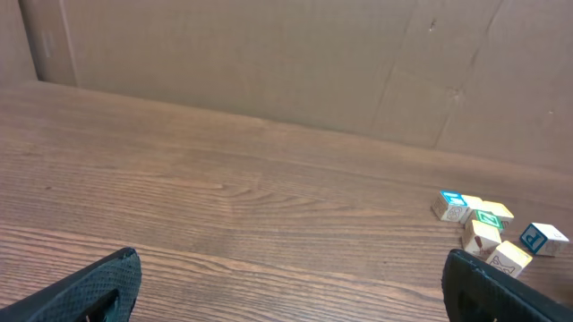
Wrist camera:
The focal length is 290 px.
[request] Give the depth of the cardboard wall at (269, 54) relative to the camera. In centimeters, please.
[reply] 56.3 centimeters.
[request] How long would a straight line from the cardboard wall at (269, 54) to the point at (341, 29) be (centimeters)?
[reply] 14.1 centimeters.
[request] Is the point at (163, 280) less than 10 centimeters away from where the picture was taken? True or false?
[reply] False.
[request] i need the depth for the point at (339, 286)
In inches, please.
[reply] 11.3 inches.
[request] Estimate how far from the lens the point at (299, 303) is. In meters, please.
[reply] 0.264 meters.
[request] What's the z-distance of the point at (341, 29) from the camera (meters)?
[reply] 0.530 meters.
